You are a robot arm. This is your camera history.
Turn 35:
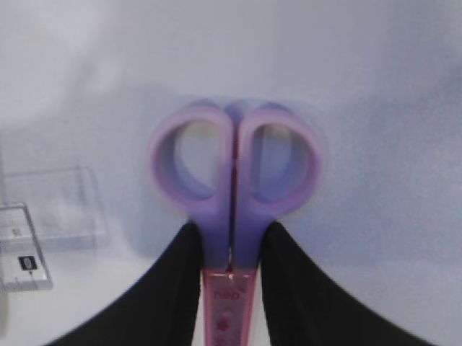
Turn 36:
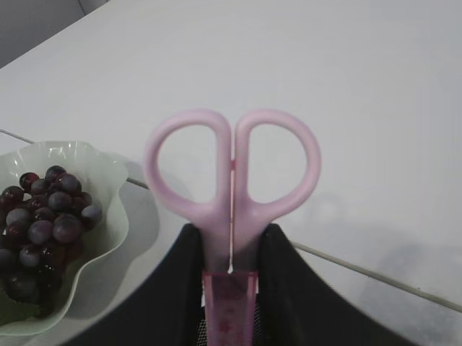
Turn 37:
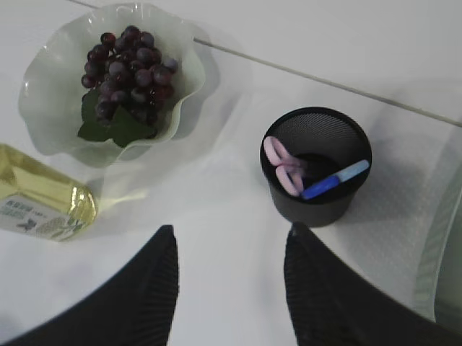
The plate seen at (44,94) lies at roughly 17.0 inches from the camera.
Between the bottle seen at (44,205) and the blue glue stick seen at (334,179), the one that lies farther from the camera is the bottle.
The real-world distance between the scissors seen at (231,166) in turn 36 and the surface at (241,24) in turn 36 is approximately 23.1 inches.
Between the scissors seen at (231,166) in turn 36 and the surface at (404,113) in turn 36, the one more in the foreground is the scissors seen at (231,166) in turn 36.
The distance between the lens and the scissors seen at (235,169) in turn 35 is 4.3 inches.
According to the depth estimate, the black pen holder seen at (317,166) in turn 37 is 14.2 inches from the camera.
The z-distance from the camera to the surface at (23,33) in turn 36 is 40.6 inches.
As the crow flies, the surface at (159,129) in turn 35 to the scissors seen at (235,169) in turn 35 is 1.0 inches.
